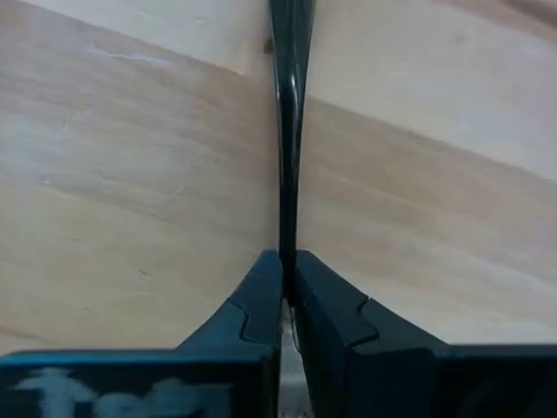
Q1. What's the range from the camera to the surface at (375, 288)? Use a full sentence.
A1. The distance between the camera and the surface at (375, 288) comes out to 114 mm.

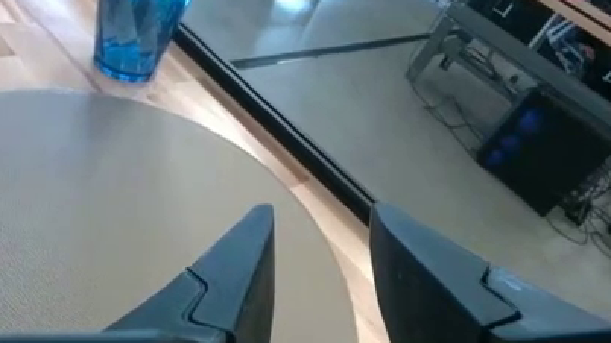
Q2. What's the range from the camera to the surface at (304, 123)? Use a full sentence.
A2. The distance between the camera and the surface at (304, 123) comes out to 2208 mm.

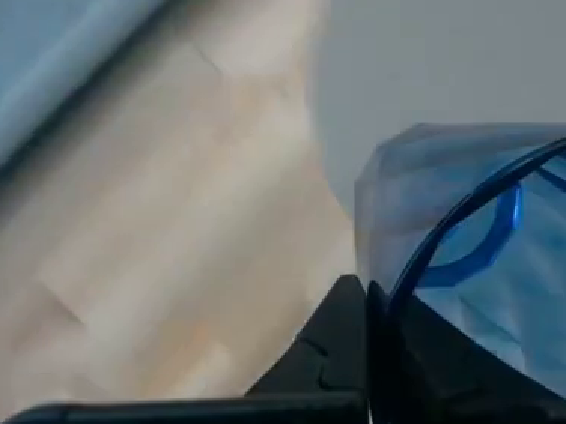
Q3. What's the range from the camera to the surface at (386, 396)? Use a full sentence.
A3. The distance between the camera and the surface at (386, 396) comes out to 86 mm.

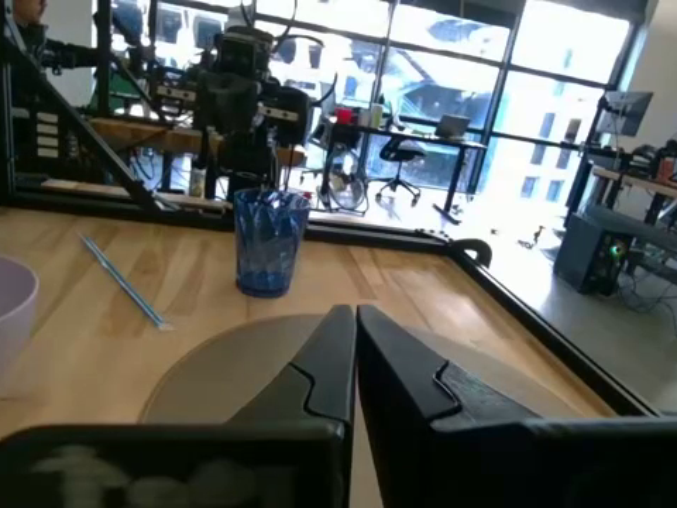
Q4. What's the range from the camera to the surface at (368, 120)? Use a full sentence.
A4. The distance between the camera and the surface at (368, 120) comes out to 3401 mm.

